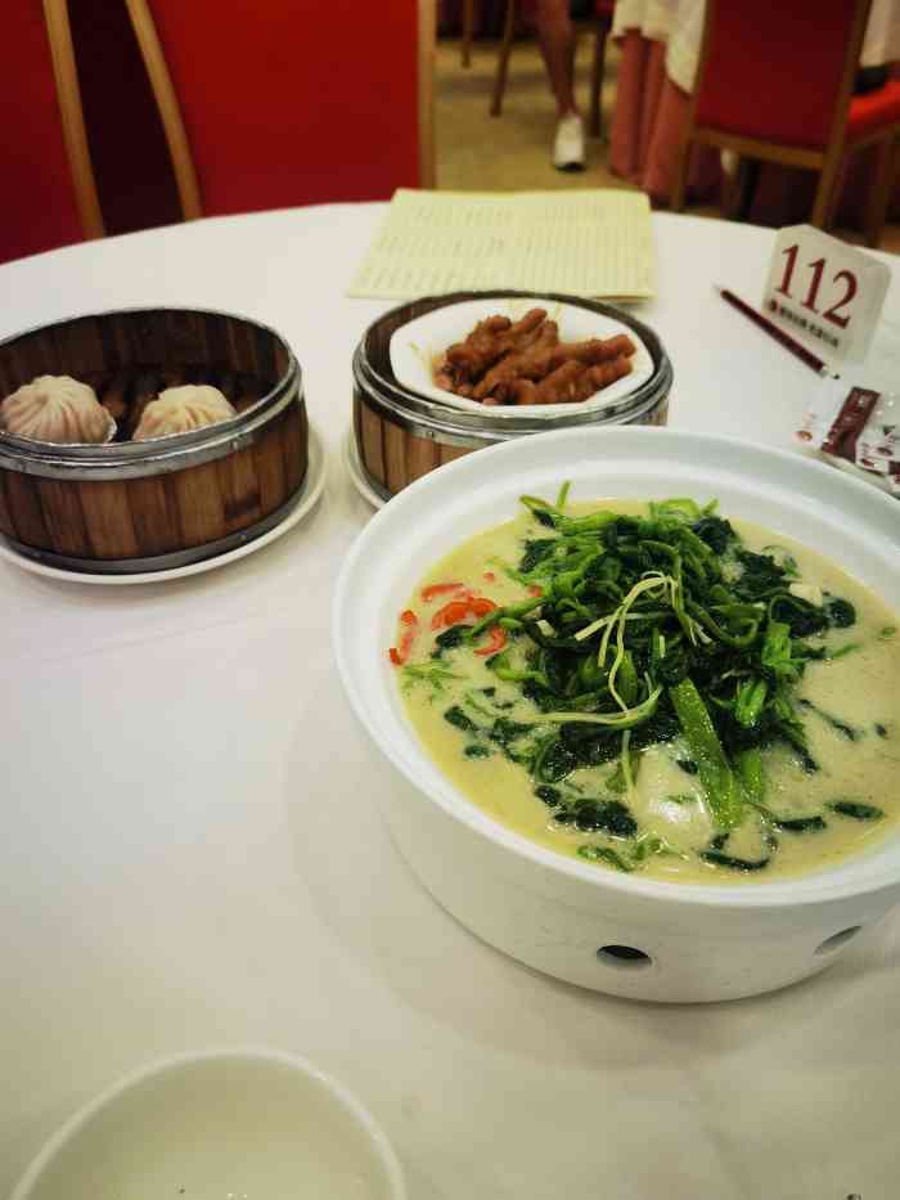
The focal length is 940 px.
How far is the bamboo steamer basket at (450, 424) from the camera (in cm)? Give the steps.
Endpoints: (351, 439), (667, 351)
Physical size ≈ 18.8 cm
Size in pixels = √((667 − 351)² + (439 − 351)²) = 328 px
Distance from the camera = focal length × physical size ÷ size in pixels = 940 × 18.8 ÷ 328 = 53.9 cm
